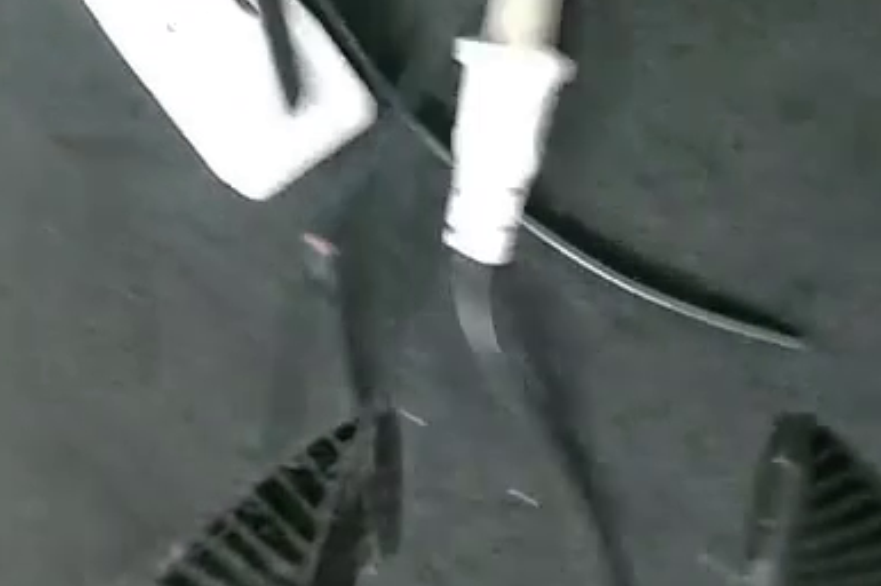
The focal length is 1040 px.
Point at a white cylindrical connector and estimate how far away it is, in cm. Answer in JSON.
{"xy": [502, 133], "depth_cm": 18.9}
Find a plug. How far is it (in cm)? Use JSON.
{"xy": [200, 30], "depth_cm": 18.1}
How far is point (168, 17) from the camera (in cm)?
18.1
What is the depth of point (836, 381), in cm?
20.6
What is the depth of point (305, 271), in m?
0.217
